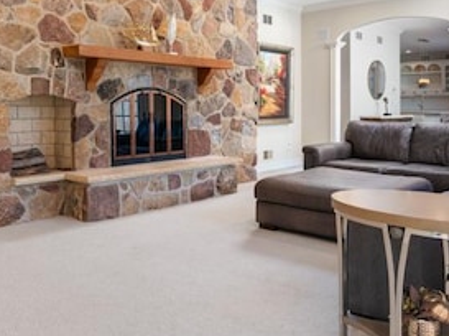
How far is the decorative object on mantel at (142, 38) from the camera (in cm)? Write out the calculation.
Endpoints: (122, 36), (157, 35)
Physical size ~ 37.5 cm
Size in the image = sqrt((157 - 122)**2 + (36 - 35)**2) = 35 px
Focal length ~ 510 px
Distance from the camera = focal length * physical size / size in the image = 510 * 37.5 / 35 = 546.4 cm
